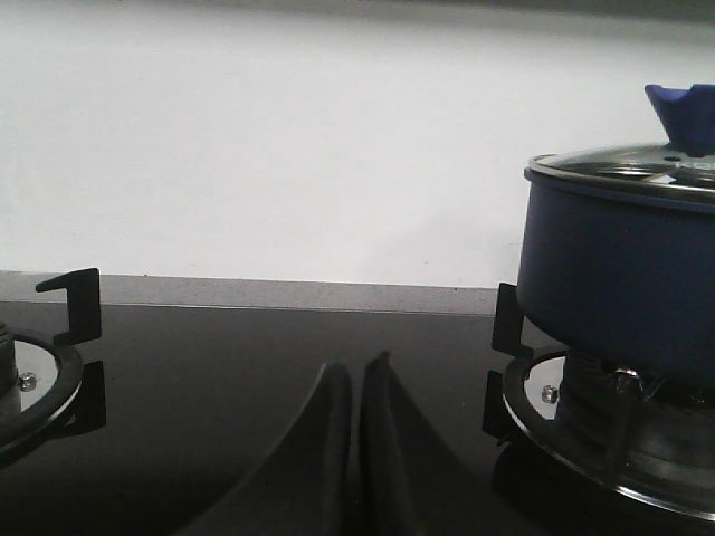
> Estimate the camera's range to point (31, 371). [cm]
34.5 cm
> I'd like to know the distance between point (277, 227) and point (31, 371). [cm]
26.4 cm
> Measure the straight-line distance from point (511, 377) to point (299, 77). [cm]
33.4 cm
